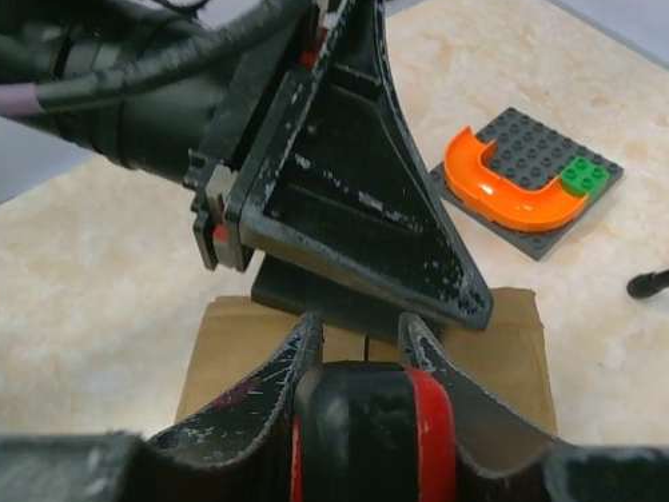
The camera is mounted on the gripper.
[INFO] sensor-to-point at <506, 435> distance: 7.8 centimetres
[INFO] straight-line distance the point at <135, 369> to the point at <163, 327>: 3.8 centimetres
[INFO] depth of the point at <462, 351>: 23.0 centimetres
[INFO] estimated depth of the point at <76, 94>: 16.0 centimetres
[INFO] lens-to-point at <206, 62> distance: 15.9 centimetres
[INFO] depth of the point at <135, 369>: 45.6 centimetres
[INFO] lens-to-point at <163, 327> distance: 47.4 centimetres
